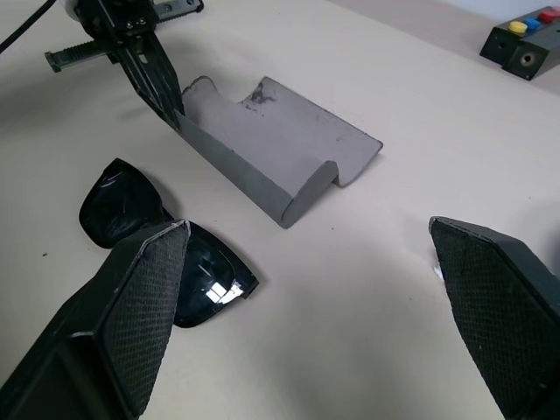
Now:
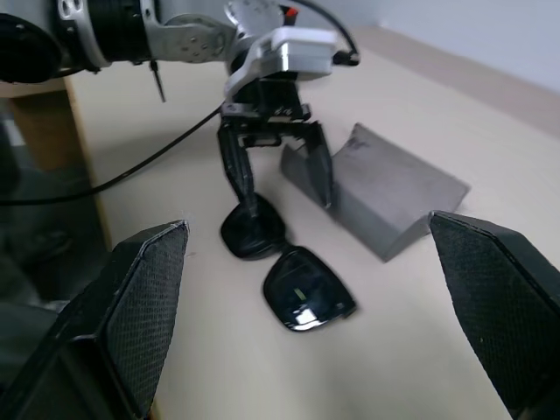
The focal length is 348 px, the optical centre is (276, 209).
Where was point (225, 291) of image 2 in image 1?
hidden
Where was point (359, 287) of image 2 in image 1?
[261, 254]
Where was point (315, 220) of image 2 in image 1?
[204, 182]
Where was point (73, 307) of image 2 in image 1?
on the gripper
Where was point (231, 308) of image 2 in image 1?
hidden
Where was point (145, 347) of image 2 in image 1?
on the gripper
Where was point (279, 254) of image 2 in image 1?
hidden
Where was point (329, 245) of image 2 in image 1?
[223, 210]
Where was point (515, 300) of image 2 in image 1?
on the gripper
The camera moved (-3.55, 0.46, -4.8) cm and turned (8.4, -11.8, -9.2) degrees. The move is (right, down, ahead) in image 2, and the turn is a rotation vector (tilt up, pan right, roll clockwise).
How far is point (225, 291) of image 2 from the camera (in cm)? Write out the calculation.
In image 1: hidden, so can't triangulate
Depth by eye ~ 26.1 cm
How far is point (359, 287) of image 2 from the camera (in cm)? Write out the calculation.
In image 1: (261, 254)
Lens distortion: small
Corrected for the turn = (261, 254) rotated by (-8.4, 11.8, 9.2) degrees = (322, 311)
Shift in x = 322 - 359 = -37 px
Pixels from centre = 322 - 276 = 46 px
Depth = (focal length * move right - pixels from centre * move ahead) / shift = (348 * (-3.55) - 46 * (-4.8)) / (-37) = (-1235.4 - (-220.8)) / (-37) = -1014.6 / (-37) = 27.4 cm
